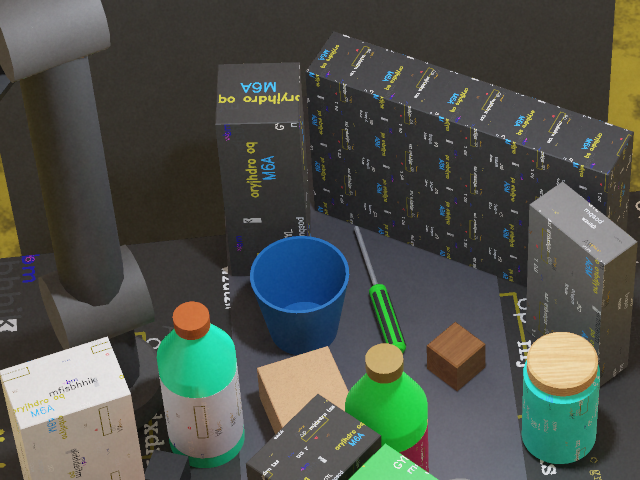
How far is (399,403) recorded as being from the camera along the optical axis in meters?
2.04

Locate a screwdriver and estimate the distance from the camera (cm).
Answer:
(382, 305), 230.0 cm

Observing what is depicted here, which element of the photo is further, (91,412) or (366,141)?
(366,141)

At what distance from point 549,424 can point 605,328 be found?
10.1 centimetres

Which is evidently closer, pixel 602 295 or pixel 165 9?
pixel 602 295

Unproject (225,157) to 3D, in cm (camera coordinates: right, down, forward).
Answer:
(-8.2, -7.1, 222.4)

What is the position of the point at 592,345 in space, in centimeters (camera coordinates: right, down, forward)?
(23.4, 9.1, 221.1)

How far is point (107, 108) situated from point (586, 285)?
0.70 m

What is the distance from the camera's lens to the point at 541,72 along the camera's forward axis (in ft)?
8.84

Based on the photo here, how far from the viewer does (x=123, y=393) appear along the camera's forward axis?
2066 mm

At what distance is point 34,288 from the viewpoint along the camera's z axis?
92.59 inches

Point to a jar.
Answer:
[560,398]

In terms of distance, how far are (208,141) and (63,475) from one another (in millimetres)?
684

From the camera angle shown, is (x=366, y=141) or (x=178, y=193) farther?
(x=178, y=193)

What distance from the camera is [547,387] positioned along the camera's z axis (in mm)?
2121

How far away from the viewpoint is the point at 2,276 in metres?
2.36

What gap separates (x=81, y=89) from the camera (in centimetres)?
195.1

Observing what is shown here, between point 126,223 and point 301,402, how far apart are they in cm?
66.1

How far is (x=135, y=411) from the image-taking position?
222.2cm
